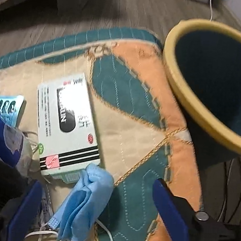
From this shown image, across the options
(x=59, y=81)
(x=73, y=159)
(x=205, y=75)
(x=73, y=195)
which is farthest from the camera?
(x=205, y=75)

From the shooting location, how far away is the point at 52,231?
0.14 meters

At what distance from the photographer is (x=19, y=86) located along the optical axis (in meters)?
0.24

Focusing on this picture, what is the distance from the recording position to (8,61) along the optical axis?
10.25 inches

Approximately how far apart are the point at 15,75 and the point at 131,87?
0.652 feet

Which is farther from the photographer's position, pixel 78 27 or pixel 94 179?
pixel 78 27

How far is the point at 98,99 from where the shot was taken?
22.1 centimetres

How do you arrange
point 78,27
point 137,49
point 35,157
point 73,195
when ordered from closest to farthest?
point 73,195 → point 35,157 → point 137,49 → point 78,27

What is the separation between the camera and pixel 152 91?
21.9 centimetres

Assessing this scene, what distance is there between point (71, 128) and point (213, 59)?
1.061ft

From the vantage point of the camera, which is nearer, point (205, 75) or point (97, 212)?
point (97, 212)

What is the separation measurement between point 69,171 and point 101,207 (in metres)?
0.06

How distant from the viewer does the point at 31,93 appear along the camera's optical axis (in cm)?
23.7

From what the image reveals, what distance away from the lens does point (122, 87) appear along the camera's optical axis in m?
0.23

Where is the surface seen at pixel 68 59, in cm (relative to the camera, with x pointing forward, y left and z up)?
(25.1, 7.8, 9.7)

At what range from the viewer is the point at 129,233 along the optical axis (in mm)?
147

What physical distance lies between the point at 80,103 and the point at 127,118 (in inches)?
2.28

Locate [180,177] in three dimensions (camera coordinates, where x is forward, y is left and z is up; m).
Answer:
(0.173, -0.067, -0.060)

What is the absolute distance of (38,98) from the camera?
209 millimetres

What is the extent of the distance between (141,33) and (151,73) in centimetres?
9.5

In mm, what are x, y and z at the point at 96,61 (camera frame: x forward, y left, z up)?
(244, 33, 88)

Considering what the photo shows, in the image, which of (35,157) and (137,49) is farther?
(137,49)

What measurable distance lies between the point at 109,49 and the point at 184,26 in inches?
5.52
